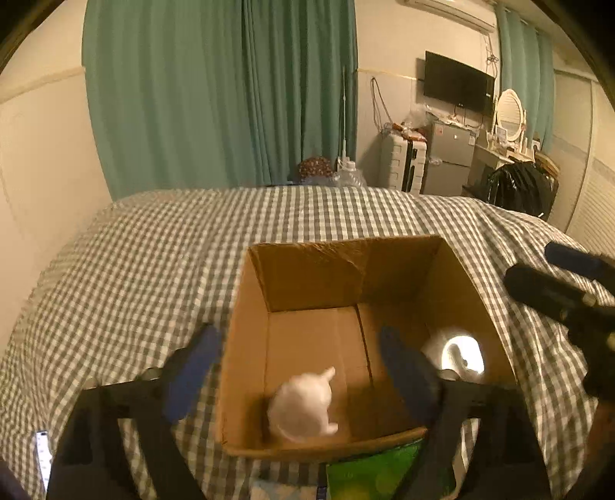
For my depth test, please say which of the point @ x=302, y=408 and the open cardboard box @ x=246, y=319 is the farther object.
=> the open cardboard box
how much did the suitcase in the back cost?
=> Can't tell its price from a photo.
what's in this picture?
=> A wrist or gripper camera view of an open cardboard box holding a couple of whitish objects on a checkered cloth, with teal curtains, a suitcase and a wall-mounted TV behind.
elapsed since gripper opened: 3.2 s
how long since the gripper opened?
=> 3.2 s
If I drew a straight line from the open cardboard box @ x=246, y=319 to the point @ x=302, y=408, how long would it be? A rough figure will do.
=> 9 centimetres
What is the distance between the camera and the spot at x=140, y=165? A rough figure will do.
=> 73 centimetres
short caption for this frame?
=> Open cardboard box on checkered bedding
